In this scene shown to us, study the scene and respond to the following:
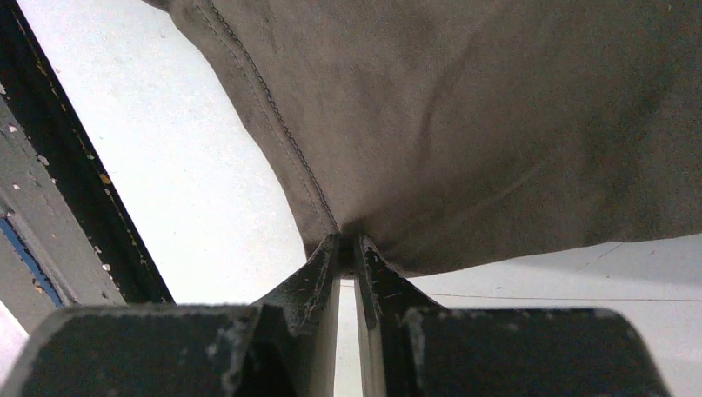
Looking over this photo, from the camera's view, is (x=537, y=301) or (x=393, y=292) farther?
(x=537, y=301)

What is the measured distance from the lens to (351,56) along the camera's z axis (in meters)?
0.114

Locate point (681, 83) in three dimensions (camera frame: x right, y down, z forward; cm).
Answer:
(8.5, -3.0, 9.7)

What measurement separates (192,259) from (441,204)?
0.132 metres

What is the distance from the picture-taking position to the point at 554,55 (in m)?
0.100

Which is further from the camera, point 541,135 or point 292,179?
point 292,179

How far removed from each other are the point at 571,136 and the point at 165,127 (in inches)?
5.87

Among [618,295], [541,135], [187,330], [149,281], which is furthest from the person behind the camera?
[149,281]

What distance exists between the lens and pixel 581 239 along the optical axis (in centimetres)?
12.2

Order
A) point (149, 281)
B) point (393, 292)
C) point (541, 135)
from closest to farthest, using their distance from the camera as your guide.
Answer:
point (393, 292) → point (541, 135) → point (149, 281)

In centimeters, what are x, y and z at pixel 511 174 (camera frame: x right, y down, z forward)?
(5.1, -0.8, 11.9)

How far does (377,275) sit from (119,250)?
0.177 metres

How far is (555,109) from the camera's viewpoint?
10.7 cm

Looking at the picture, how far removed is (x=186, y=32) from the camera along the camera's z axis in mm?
127

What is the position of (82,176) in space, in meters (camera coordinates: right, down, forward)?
(-0.137, -0.011, 0.187)

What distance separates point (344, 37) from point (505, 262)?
0.100 m

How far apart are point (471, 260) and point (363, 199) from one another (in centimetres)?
4.5

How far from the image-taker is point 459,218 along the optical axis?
5.12 inches

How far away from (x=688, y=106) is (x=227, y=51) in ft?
0.448

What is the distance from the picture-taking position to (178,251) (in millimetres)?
191

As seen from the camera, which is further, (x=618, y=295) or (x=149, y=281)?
(x=149, y=281)

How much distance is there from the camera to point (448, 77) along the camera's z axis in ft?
0.360

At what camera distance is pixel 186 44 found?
13.3 centimetres
